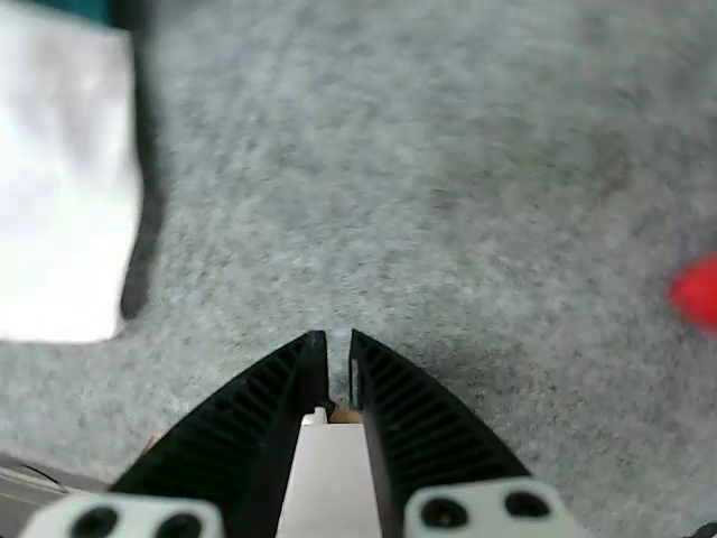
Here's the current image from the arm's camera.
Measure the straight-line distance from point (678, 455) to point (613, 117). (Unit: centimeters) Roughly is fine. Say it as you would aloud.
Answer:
seventeen centimetres
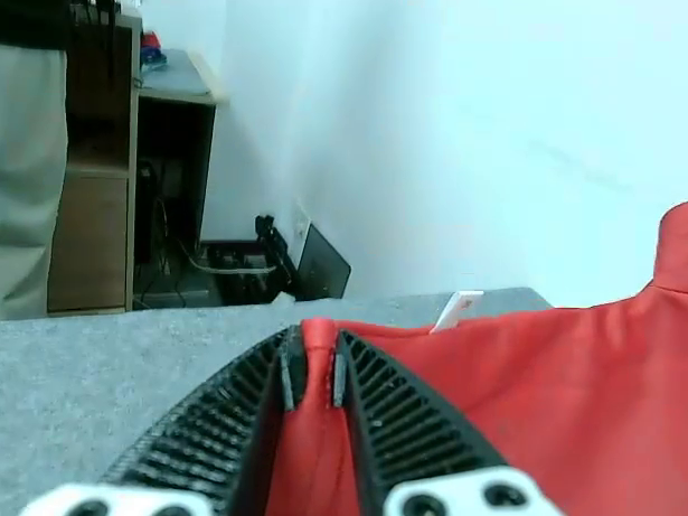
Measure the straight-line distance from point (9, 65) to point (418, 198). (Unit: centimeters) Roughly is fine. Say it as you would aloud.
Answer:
seventy-four centimetres
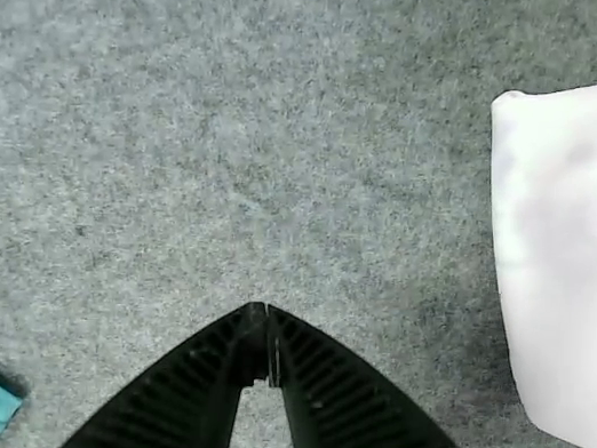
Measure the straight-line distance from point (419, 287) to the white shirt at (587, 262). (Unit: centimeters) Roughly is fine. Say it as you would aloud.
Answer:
seven centimetres
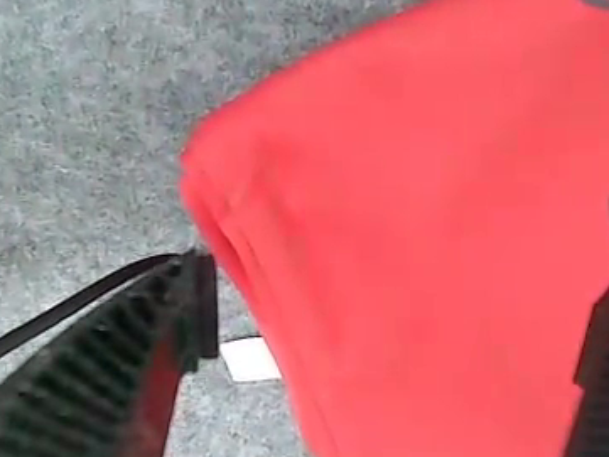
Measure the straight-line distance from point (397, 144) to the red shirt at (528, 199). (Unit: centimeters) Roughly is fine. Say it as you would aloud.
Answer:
four centimetres
